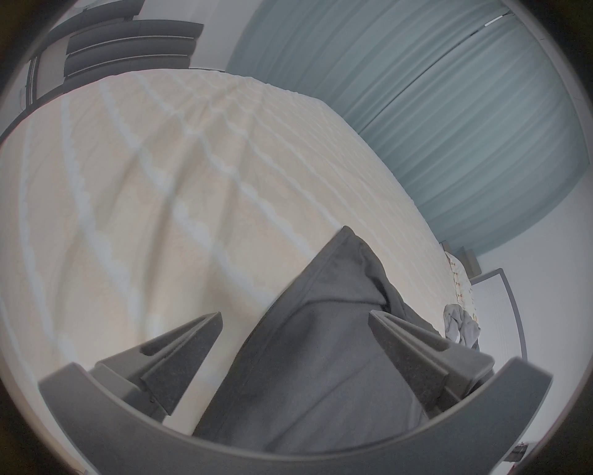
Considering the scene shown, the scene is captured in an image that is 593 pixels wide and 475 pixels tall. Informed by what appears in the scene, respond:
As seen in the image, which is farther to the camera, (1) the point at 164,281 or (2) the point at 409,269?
(2) the point at 409,269

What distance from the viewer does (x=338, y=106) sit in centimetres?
103.9

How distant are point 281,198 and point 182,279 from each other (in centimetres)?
14.0

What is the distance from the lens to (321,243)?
0.20 m

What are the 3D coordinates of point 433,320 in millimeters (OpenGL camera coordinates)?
(392, -237, -332)

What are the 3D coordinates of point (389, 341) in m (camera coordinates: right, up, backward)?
(0.047, -0.052, -0.064)

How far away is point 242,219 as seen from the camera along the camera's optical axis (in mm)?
152

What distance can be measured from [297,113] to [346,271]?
488mm

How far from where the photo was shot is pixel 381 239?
314 millimetres

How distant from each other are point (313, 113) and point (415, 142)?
0.95 metres

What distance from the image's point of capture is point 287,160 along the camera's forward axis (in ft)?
0.80

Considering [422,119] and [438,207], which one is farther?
[438,207]

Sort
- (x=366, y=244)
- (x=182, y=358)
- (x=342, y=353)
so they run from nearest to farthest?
(x=182, y=358)
(x=342, y=353)
(x=366, y=244)

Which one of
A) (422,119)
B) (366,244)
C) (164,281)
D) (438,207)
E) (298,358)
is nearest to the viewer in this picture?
(164,281)

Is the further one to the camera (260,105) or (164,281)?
(260,105)

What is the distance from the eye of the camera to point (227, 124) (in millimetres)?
204

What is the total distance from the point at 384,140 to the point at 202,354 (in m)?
1.47

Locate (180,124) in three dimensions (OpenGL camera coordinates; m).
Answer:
(-0.150, 0.146, -0.152)

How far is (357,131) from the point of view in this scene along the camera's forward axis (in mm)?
1092

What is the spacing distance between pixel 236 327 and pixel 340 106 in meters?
1.50

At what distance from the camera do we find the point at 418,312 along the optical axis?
28.5cm

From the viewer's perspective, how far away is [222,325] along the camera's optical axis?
0.310 ft

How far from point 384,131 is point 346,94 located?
0.42 m
